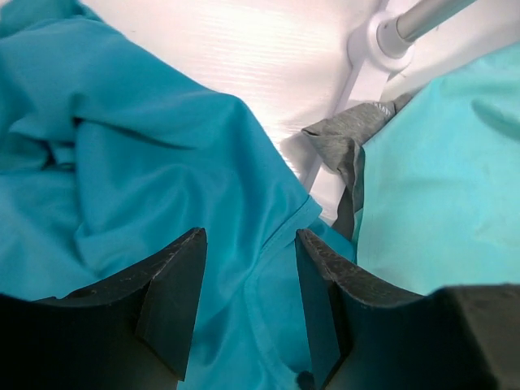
Left or right: which lateral move takes the gripper away from the grey garment at 338,137?
Answer: left
On which side of the cloth at 123,156 do the gripper's jaws appear in the photo, left or right?
Answer: right
Would the fingertips stop short of being level with the grey garment at 338,137 if the gripper moved 0.23 m the way it points? Answer yes or no.
Answer: no
